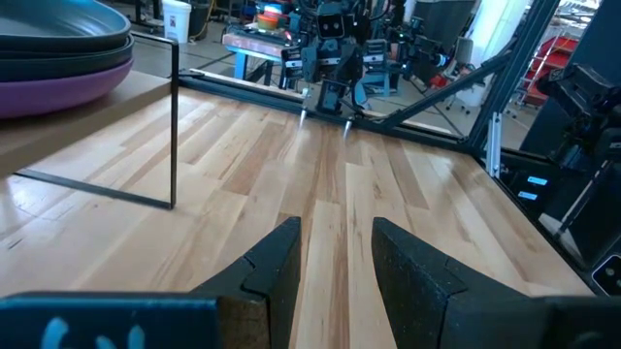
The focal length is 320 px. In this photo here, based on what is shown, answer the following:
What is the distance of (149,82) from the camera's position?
263mm

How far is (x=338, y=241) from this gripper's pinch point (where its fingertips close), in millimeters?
266

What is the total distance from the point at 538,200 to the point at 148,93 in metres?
0.907

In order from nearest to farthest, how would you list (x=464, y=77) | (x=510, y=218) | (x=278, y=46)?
1. (x=510, y=218)
2. (x=464, y=77)
3. (x=278, y=46)

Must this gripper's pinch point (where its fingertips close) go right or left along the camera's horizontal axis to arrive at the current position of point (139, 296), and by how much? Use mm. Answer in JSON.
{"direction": "left", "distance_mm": 30}

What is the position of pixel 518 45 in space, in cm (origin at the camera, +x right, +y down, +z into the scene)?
(42.5, -27.3, 64.1)

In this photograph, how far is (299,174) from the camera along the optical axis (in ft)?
1.601

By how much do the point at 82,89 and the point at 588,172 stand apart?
100.5 centimetres

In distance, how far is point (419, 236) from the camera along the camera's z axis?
0.415 m

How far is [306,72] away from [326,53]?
0.047 metres

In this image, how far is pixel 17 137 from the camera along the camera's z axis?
0.497ft

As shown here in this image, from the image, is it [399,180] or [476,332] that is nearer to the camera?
[476,332]

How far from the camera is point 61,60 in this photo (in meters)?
0.153

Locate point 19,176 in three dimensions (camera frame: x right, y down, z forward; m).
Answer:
(-0.326, 0.000, 0.346)

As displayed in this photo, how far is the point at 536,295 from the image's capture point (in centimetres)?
36.2

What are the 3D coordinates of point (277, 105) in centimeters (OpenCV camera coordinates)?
(-8.1, -17.0, 74.4)

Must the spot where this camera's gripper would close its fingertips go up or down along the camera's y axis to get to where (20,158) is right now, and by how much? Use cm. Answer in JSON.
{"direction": "up", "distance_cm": 2.8}

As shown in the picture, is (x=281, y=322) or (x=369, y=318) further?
(x=369, y=318)

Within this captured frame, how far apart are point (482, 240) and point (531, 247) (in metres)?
0.079

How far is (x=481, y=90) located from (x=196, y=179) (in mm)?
698

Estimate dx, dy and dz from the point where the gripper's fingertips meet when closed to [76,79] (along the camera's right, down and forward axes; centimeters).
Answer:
(-13.3, -7.0, 5.2)

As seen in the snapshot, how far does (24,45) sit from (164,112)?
472mm

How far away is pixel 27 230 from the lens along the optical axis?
0.287 meters

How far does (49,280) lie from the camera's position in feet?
0.818

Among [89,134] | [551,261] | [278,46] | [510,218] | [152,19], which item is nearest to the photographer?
[89,134]

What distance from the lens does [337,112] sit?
0.737m

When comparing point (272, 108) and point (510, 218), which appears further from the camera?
point (272, 108)
